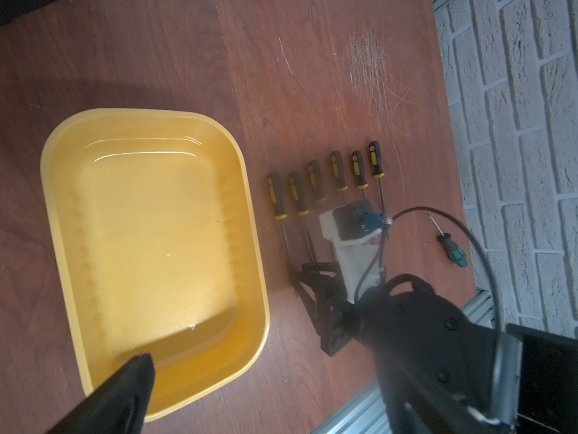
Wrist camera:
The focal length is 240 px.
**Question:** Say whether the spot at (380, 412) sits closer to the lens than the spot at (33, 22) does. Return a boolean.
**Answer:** false

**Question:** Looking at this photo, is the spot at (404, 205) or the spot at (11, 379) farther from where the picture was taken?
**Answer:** spot at (404, 205)

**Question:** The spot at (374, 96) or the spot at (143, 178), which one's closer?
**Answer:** spot at (143, 178)

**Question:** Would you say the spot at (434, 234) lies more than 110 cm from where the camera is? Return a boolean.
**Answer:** false

